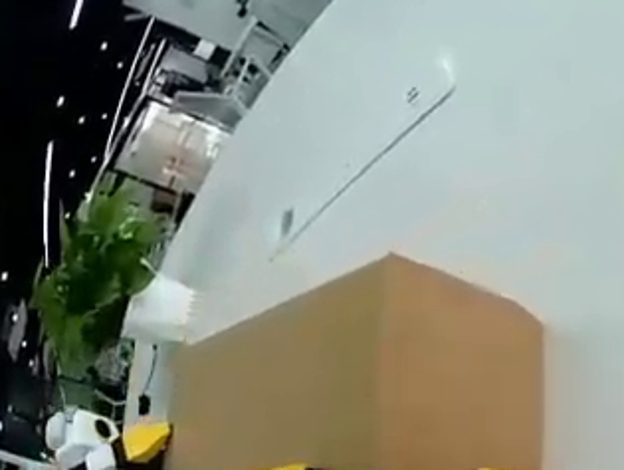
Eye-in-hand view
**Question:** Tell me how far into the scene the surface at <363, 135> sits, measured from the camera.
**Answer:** Somewhere near 40.3 centimeters.

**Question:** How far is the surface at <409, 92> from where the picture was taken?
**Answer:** It's roughly 35.5 centimeters from the lens.

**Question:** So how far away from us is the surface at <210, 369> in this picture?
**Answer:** About 23.1 centimeters.

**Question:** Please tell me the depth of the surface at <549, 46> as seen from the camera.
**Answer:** Close to 22.0 centimeters.

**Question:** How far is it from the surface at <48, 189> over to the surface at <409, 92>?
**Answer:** Straight line: 595.8 centimeters.

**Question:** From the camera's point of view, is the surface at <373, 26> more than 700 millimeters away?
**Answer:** No.

